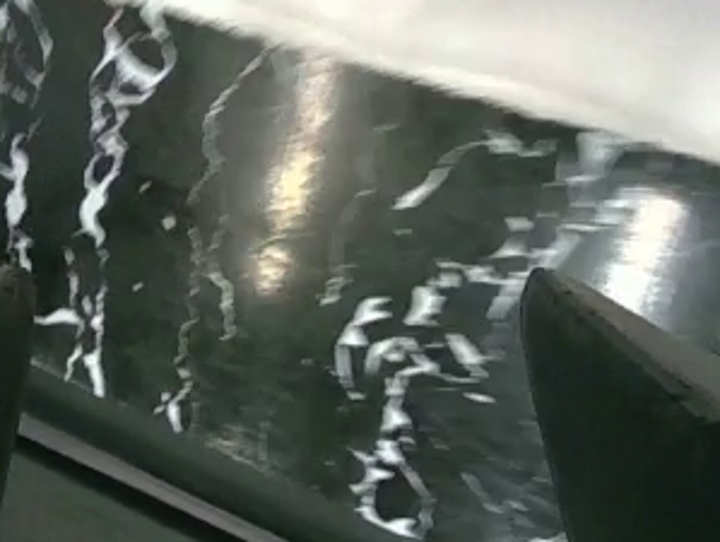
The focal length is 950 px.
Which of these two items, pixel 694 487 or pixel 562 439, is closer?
pixel 694 487

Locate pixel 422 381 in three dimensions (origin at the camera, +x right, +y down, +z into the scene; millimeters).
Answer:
(20, 36, 324)

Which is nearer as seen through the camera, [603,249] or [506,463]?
[603,249]

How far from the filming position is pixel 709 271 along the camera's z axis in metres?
0.28

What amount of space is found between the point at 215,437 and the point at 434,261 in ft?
0.37

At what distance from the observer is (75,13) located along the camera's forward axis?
31.1 centimetres

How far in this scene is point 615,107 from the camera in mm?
241

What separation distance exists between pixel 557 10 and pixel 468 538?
188 millimetres

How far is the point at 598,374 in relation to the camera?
121 millimetres

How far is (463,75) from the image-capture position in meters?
0.26

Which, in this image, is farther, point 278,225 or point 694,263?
point 278,225

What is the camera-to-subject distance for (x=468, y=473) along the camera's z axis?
13.05 inches

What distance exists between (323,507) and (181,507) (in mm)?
59

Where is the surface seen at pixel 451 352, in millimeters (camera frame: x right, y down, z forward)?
(29, 26, 317)

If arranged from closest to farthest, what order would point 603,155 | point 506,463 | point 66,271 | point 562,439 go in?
point 562,439, point 603,155, point 506,463, point 66,271

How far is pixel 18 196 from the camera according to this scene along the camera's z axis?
1.132 ft

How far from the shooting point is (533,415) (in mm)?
316

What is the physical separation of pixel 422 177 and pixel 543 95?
5.9 centimetres

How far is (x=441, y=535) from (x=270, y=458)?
6.6 centimetres

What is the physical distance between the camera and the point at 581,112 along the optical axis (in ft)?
0.81

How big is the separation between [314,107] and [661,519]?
216 mm

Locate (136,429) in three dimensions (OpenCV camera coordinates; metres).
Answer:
(-0.087, 0.061, 0.368)

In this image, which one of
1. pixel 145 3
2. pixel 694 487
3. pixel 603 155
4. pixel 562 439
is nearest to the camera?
pixel 694 487
